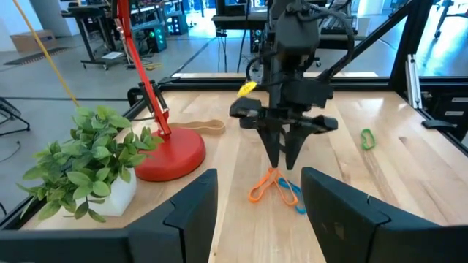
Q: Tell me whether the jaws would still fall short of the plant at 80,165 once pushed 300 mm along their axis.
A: No.
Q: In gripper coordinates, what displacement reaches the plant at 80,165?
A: Left: 7.7 in, down: 3.0 in, forward: 6.1 in.
